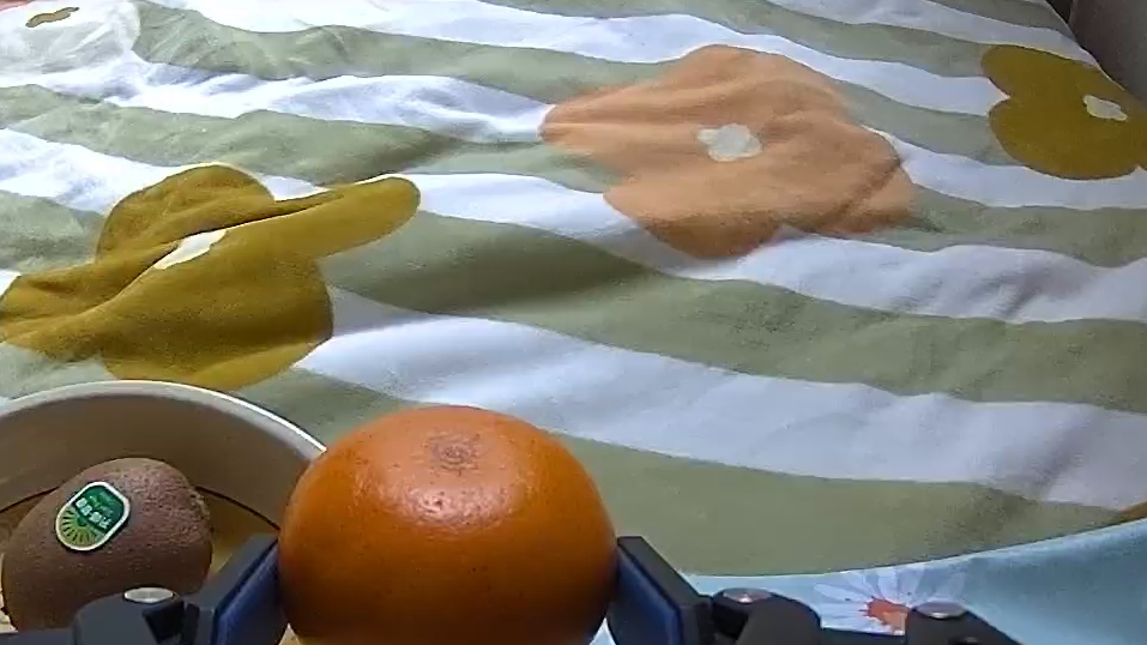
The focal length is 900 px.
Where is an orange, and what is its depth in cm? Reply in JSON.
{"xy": [446, 548], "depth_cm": 11.8}
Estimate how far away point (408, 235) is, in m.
0.578
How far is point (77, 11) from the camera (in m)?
0.872
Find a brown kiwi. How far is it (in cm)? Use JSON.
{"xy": [161, 543], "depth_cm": 22.3}
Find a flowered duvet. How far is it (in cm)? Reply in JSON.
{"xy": [760, 197], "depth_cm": 60.7}
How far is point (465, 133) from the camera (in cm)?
68.9
